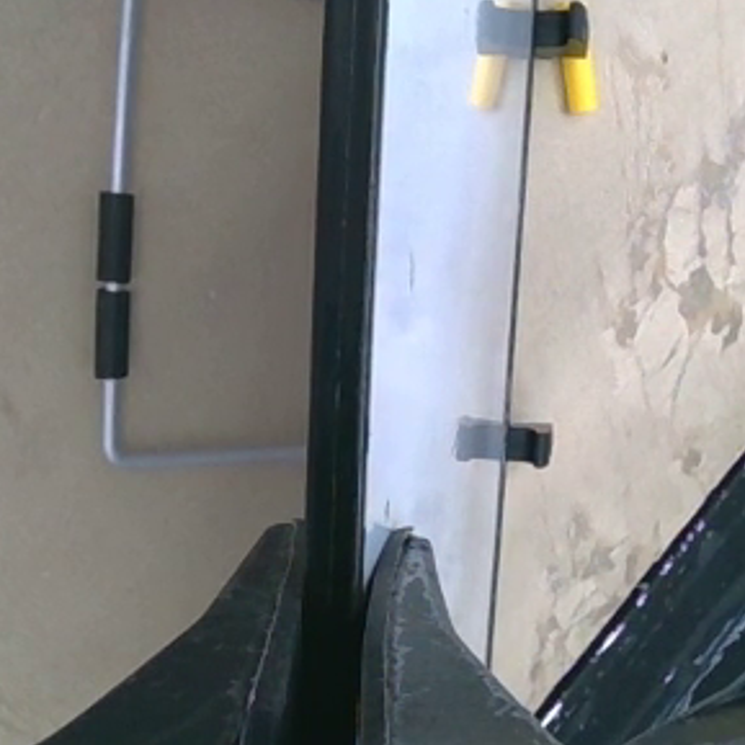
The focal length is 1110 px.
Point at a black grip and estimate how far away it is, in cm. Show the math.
Location: (114, 300)
Opposite edges: (113, 290), (113, 377)
Span in the image = 377 - 290 = 87 px
Real span ≈ 2.7 cm
Distance = focal length * real span / span in the image = 1110 * 2.7 / 87 = 34.4 cm
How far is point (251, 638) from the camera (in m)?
0.10
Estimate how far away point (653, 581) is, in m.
0.50
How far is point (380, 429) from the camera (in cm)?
11.8
